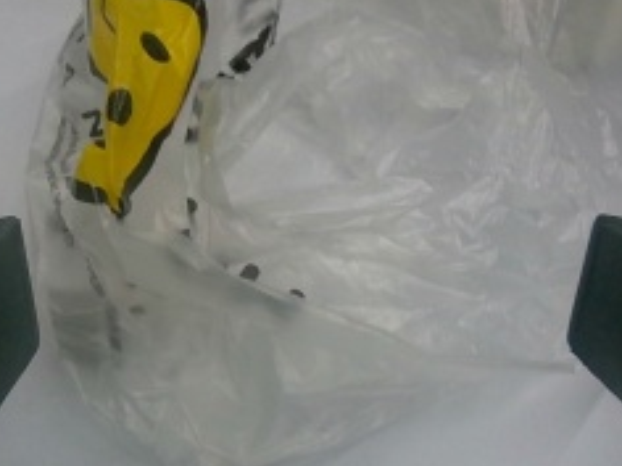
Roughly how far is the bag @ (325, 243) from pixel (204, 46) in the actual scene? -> Close to 8.6 centimetres.
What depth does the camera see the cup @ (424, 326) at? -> The camera can't see the cup from here.
